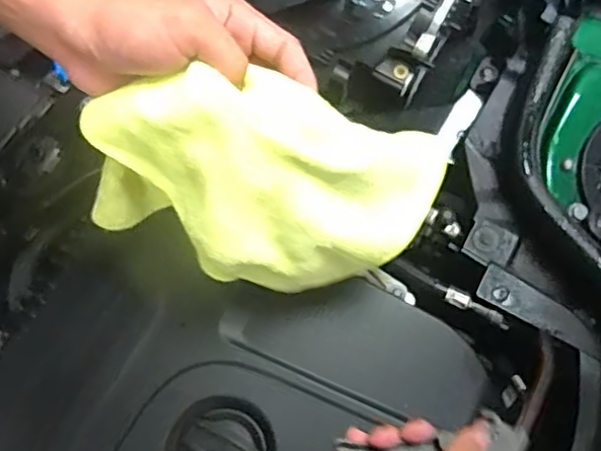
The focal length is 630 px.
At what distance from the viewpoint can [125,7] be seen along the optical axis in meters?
0.334

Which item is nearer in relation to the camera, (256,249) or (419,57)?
(256,249)

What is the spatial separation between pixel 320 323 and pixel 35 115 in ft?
1.364

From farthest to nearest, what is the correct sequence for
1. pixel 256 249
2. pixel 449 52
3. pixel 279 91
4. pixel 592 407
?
pixel 449 52
pixel 592 407
pixel 256 249
pixel 279 91

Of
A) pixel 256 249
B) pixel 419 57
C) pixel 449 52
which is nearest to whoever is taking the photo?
pixel 256 249

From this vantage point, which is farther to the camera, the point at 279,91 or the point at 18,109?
the point at 18,109

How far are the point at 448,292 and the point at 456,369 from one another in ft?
0.231

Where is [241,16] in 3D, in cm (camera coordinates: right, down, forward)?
(-3.4, -12.1, 36.6)

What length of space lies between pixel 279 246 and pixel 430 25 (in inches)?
10.64

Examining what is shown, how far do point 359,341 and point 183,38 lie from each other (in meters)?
0.282

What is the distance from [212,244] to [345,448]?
16.1 cm

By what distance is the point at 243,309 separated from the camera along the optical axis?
514mm

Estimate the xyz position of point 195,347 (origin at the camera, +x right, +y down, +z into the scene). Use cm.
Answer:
(-8.4, 9.7, 50.8)

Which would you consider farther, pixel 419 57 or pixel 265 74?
pixel 419 57

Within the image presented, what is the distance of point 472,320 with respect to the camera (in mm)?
614

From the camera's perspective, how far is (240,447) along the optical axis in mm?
495

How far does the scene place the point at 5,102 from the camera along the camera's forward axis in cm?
71.6

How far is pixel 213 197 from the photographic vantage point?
15.05 inches

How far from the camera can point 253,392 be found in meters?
0.496

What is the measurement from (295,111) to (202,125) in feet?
0.171

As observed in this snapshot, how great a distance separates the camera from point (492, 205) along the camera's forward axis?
547mm

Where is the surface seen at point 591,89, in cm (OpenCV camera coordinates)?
(27.0, -12.6, 57.3)

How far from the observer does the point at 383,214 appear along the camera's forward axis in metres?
0.400
